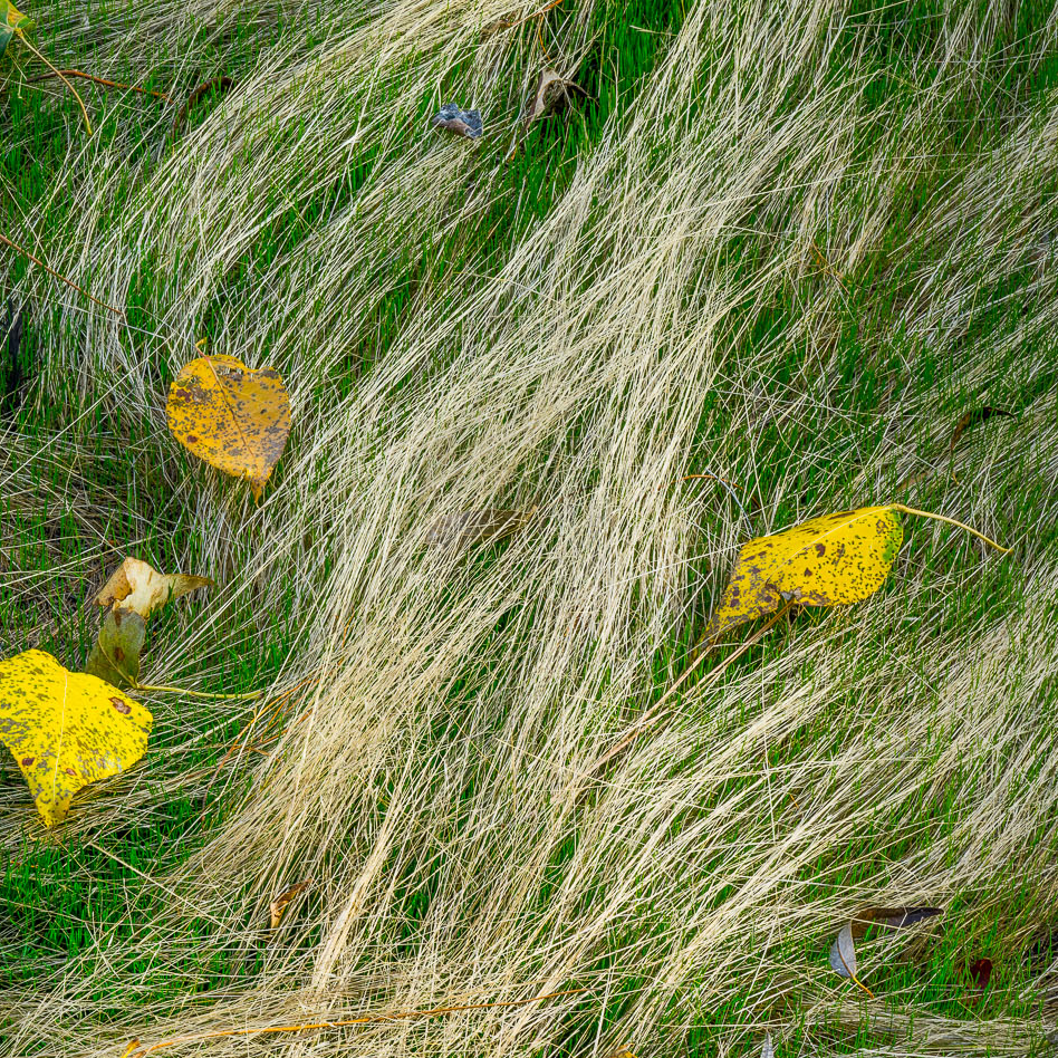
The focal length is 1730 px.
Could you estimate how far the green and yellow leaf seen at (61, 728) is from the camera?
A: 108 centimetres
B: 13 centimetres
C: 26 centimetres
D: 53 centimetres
D

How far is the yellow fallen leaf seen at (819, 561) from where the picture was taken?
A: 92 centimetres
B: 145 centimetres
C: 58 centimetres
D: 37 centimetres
C

